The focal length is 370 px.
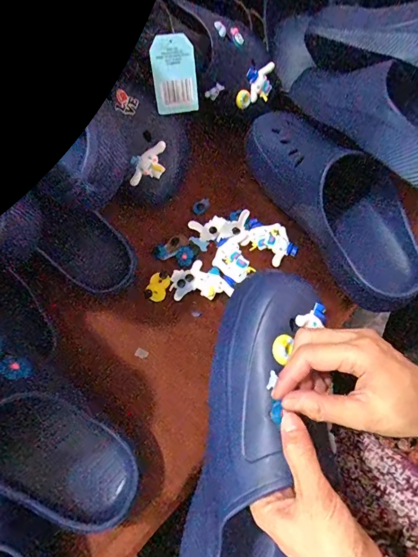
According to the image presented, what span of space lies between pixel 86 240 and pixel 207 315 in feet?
0.547

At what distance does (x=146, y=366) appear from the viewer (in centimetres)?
41.3

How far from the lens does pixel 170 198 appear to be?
497mm

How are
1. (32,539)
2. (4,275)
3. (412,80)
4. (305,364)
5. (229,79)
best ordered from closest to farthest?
(305,364) → (32,539) → (4,275) → (412,80) → (229,79)

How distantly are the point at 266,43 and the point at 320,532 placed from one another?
2.085ft

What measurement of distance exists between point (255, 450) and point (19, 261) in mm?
300

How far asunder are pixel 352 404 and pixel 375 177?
0.281m

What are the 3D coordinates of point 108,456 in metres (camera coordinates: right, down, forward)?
(-0.097, 0.171, 0.351)

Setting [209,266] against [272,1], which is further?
[272,1]

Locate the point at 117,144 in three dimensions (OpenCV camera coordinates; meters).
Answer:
(-0.111, -0.162, 0.442)

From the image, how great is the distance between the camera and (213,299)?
0.443 meters

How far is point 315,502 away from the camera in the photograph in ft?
0.764

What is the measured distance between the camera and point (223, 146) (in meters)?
0.539

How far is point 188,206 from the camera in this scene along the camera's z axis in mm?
513

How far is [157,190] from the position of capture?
48.5cm

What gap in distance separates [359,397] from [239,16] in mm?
586

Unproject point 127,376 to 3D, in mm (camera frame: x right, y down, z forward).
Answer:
(-90, 108, 402)

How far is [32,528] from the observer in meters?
0.322

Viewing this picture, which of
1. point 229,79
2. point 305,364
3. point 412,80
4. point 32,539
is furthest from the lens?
point 229,79

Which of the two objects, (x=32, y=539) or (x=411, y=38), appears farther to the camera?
(x=411, y=38)

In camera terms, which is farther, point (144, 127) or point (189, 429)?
point (144, 127)

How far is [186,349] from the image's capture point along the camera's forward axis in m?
0.427

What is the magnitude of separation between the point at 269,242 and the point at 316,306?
155 millimetres
